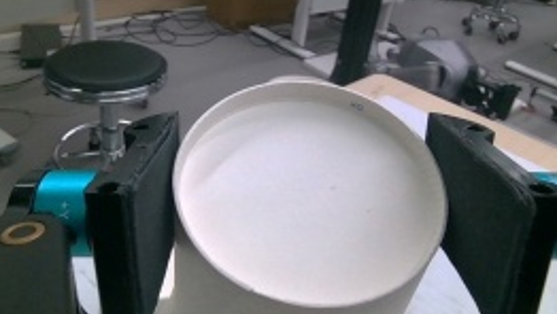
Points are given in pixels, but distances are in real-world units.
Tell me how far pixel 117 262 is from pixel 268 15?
2.816m

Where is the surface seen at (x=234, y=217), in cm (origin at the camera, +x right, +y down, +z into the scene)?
(-0.8, 1.0, 8.0)

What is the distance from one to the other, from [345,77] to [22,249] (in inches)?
62.69

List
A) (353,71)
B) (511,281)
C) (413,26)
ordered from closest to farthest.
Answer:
(511,281) → (353,71) → (413,26)

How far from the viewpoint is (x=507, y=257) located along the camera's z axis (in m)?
0.074

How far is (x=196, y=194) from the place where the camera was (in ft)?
0.273

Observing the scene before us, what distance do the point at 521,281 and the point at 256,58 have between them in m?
2.396

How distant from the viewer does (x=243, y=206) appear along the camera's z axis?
0.081 metres

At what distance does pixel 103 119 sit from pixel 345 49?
81.4 cm

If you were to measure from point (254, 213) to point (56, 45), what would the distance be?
91.33 inches

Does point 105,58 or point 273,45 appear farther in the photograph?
point 273,45

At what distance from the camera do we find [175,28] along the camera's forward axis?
2.612 m

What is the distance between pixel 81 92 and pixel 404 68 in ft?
4.805

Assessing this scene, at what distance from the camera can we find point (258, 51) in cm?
247.6

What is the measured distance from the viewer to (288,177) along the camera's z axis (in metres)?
0.085

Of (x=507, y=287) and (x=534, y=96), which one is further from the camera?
(x=534, y=96)

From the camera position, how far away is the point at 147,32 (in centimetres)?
250.0

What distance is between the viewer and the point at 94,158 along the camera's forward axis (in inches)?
56.72

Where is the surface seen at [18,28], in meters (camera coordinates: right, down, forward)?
(-1.304, -0.644, 2.232)

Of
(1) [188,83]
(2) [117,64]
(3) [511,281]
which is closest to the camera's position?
(3) [511,281]

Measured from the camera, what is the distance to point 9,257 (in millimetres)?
61

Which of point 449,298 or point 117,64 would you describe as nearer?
point 449,298

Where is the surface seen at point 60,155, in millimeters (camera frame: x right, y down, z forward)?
(-694, -4, 1442)
